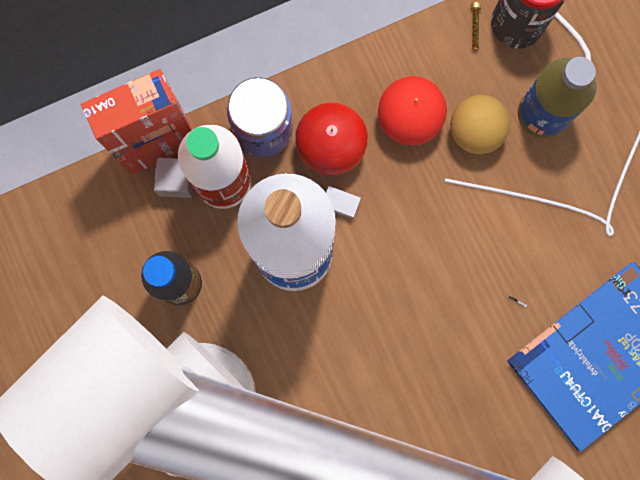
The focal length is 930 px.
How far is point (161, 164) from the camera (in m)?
1.038
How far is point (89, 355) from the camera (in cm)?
57.9
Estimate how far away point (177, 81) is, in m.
1.854
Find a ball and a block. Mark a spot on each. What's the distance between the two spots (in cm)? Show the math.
Ball: at (480, 124), depth ≈ 101.5 cm
Block: at (171, 179), depth ≈ 103.5 cm
Difference in the image plane ≈ 34.6 cm
Depth difference = 103.5 - 101.5 = 2.0 cm
Distance = sqrt(difference in the image plane^2 + depth difference^2) = sqrt(34.6^2 + 2.0^2) = 34.7 cm
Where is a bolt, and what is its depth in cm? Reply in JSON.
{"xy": [475, 25], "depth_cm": 108.8}
